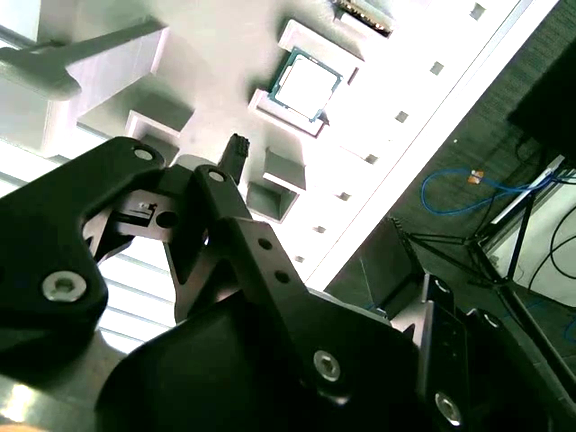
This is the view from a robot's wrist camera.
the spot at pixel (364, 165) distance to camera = 29.2 centimetres
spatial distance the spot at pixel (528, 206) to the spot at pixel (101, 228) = 128.6 centimetres
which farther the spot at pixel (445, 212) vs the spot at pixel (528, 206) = the spot at pixel (445, 212)
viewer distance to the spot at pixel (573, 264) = 129.0 centimetres
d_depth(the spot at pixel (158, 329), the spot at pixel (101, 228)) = 31.6 centimetres
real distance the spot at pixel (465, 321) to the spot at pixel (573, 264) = 154.8 centimetres
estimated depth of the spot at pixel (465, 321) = 11.2 centimetres
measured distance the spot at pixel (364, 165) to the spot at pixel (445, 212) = 117.3 centimetres
